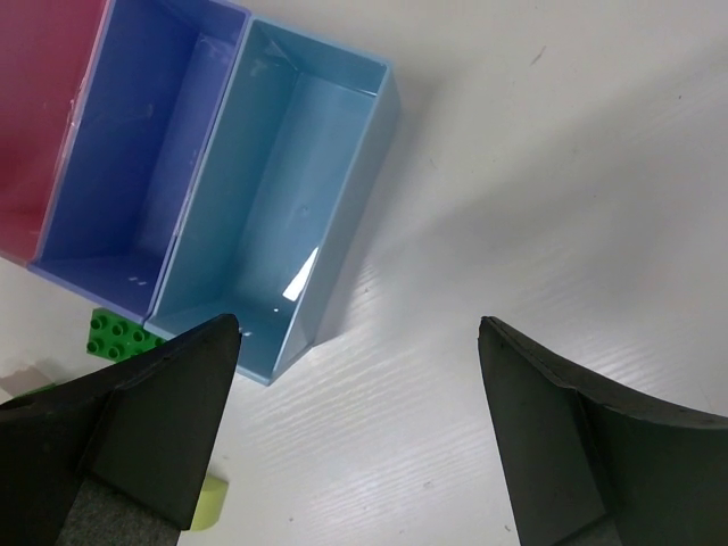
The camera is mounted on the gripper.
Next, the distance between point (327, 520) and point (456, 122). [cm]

27.5cm

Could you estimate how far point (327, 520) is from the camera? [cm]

30.3cm

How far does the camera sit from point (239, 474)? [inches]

12.2in

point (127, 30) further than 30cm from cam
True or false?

false

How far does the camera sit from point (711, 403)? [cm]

25.9cm

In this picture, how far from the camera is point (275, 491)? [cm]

30.7cm

